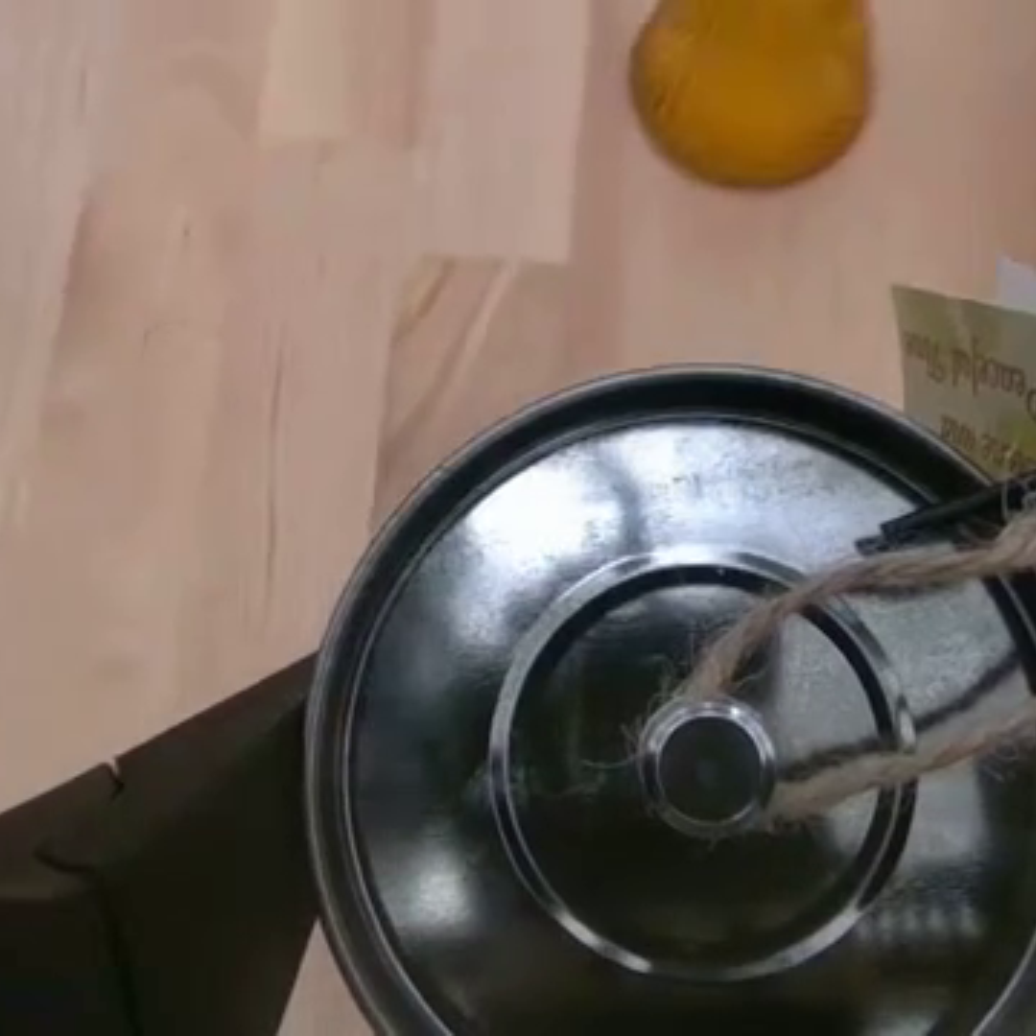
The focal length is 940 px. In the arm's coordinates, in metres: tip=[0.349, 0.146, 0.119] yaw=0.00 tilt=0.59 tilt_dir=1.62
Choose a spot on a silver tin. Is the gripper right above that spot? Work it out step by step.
Silver tin: at (706, 752)
Spot straight below the gripper: (687, 681)
Offset right in the image ≈ 0.000 m
Offset up in the image ≈ -0.008 m
Image right, in the arm's axes = (cos(yaw), sin(yaw)) = (cos(0.00), sin(0.00)) = (1.000, 0.000)
Image up, in the arm's axes = (-sin(yaw), cos(yaw)) = (0.000, 1.000)
Move = offset right × image right + offset up × image up = 0.000 × (1.000, 0.000) + (-0.008) × (0.000, 1.000) = (0.000, -0.008) m
Target = tip + move = (0.349, 0.146) + (0.000, -0.008) = (0.349, 0.138) m
Distance to move = √(0.000² + (-0.008)²) = 0.008 m
Lined up (within 0.02 m)? 0.008 < 0.02, so yes
